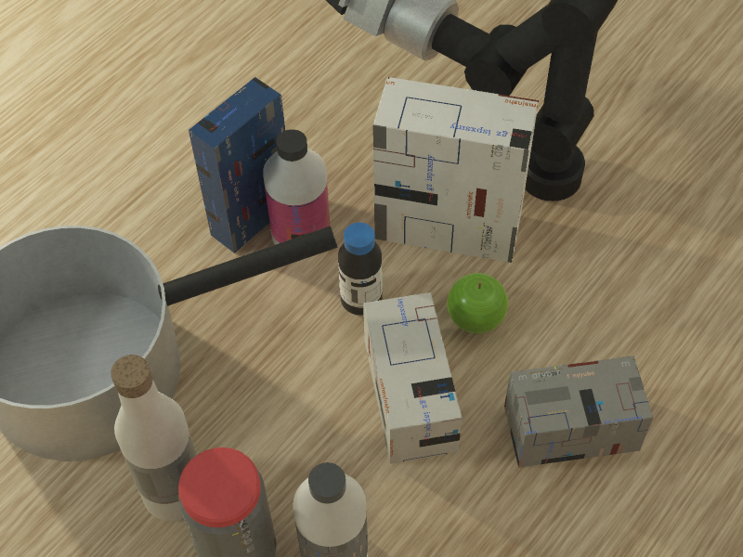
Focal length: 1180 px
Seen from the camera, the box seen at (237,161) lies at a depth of 117.0cm.
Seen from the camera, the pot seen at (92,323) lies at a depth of 122.0cm.
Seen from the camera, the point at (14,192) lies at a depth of 132.1cm.
